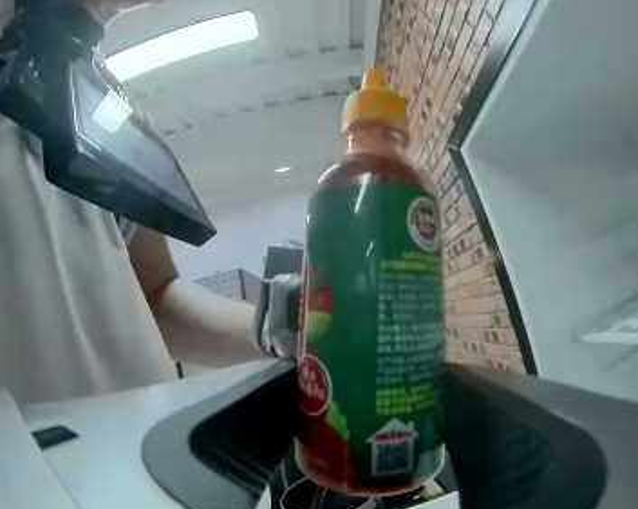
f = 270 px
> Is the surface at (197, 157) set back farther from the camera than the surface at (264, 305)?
yes
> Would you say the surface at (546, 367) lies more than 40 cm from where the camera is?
no
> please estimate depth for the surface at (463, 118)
19.4 cm
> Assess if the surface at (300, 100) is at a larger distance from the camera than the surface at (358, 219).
yes
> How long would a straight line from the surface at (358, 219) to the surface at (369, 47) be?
177.3 cm
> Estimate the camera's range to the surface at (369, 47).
134.8 cm
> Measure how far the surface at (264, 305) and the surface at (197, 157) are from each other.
273.9 cm
